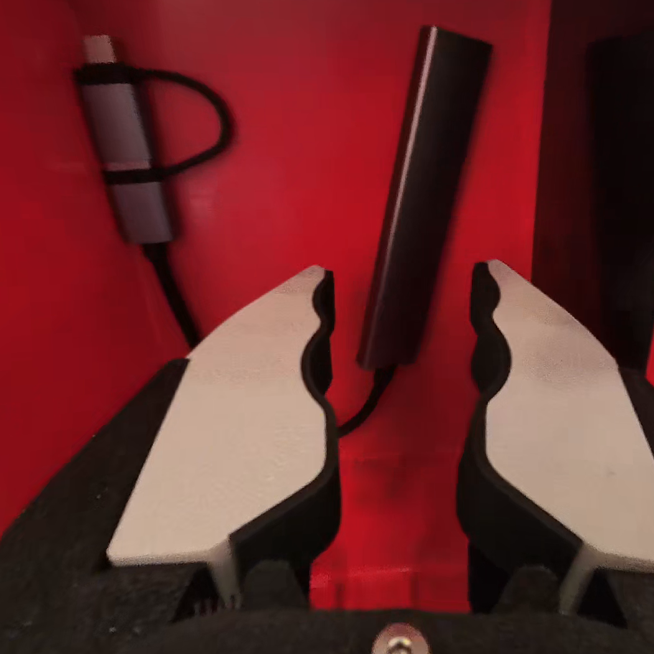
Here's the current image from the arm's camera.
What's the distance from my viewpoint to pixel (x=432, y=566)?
approx. 16.3 cm
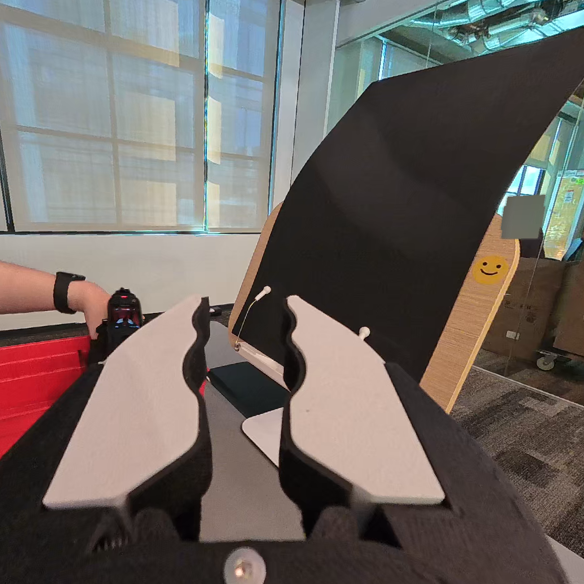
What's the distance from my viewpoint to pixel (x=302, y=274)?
approx. 46.9 cm
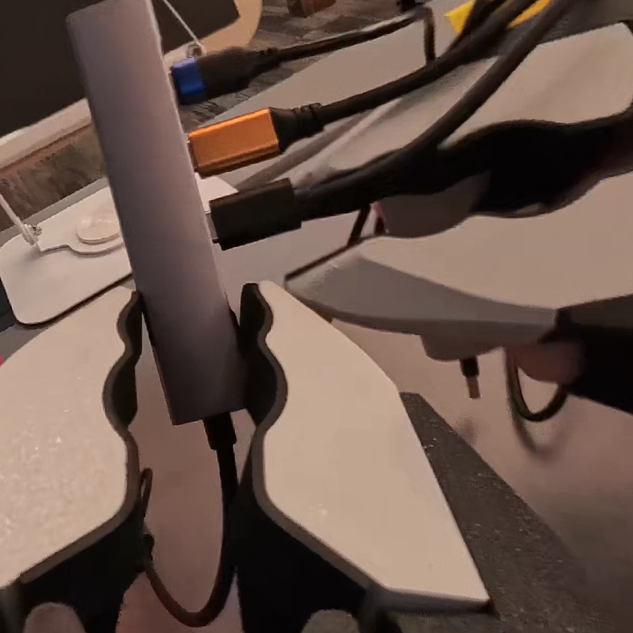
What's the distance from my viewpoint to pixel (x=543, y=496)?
approx. 26.6 cm
